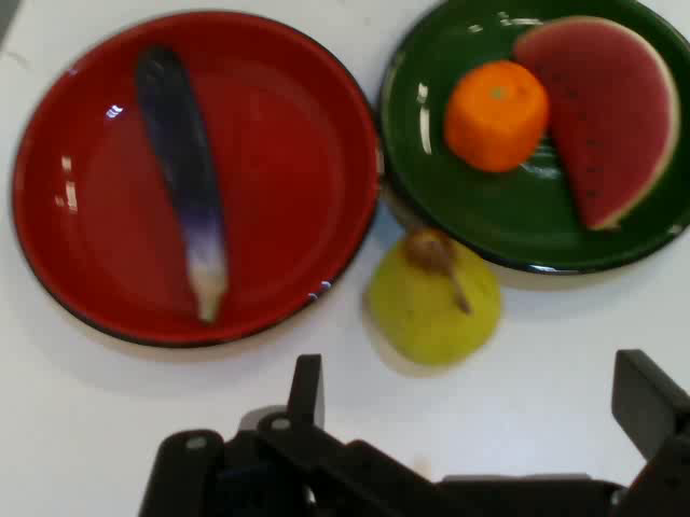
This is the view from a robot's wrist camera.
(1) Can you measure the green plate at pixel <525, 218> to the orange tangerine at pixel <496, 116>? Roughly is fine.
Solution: about 70 millimeters
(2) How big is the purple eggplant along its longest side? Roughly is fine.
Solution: about 180 millimeters
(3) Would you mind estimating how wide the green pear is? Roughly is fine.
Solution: about 73 millimeters
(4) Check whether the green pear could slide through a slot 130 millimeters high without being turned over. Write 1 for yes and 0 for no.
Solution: 1
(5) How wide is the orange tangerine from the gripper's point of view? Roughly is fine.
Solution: about 64 millimeters
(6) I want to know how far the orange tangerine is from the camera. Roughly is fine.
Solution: about 412 millimeters
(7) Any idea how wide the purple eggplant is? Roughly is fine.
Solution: about 32 millimeters
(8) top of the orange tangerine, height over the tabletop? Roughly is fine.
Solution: about 47 millimeters
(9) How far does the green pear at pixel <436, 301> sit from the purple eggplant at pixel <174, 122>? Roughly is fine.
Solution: about 212 millimeters
